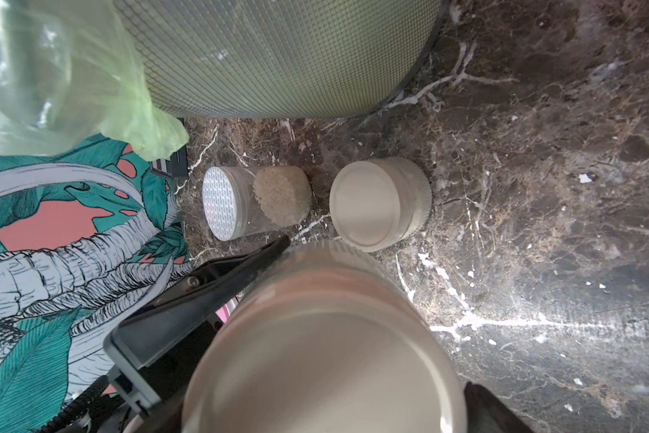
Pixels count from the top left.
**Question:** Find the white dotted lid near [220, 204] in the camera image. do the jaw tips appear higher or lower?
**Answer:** lower

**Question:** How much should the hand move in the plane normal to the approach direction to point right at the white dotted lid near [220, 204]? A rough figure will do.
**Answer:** left: 131 millimetres, then down: 35 millimetres

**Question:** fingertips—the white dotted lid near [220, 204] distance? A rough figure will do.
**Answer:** 289 millimetres

